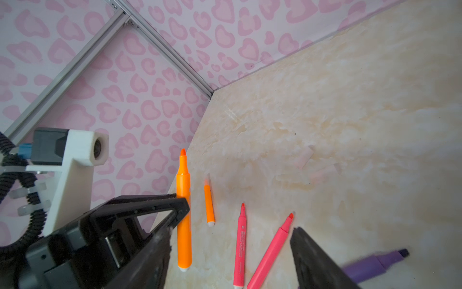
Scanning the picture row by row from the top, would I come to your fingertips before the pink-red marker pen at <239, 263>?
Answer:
Yes.
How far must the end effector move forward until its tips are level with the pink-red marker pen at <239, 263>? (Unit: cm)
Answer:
9cm.
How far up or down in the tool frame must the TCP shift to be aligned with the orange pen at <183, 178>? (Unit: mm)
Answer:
24mm down.
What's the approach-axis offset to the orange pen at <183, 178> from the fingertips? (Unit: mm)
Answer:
84mm.
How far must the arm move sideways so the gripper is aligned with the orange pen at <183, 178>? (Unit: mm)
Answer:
49mm left.
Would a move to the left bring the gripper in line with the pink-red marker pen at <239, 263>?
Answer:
No.
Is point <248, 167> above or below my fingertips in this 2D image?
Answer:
Above.
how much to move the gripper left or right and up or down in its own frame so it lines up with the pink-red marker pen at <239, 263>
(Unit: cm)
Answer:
2cm right; 19cm down.
